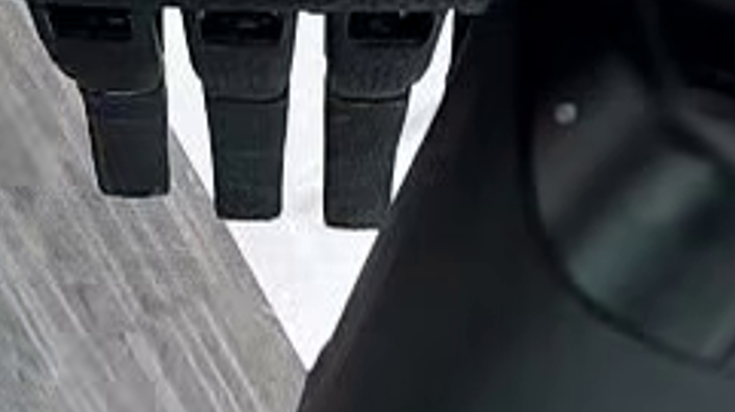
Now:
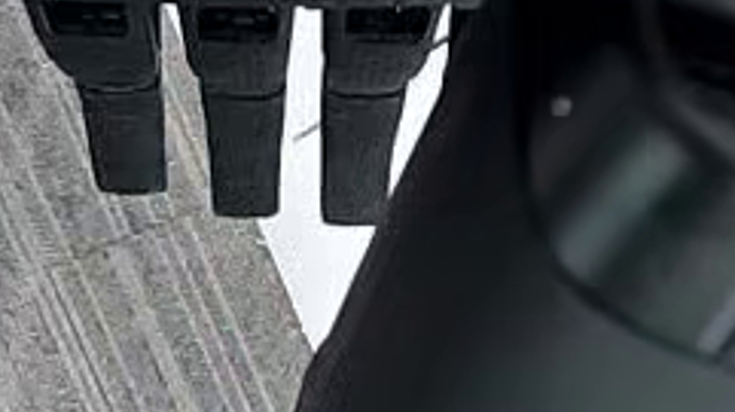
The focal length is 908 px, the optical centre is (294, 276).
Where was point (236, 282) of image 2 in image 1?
[248, 351]
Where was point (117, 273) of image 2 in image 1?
[135, 356]
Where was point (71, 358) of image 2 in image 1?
out of view
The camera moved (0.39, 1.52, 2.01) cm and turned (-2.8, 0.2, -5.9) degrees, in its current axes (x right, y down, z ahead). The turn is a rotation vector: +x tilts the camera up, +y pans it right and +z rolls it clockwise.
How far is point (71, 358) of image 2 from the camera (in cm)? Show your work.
Match in image 1: out of view, so can't triangulate
Depth by eye ≈ 60.6 cm
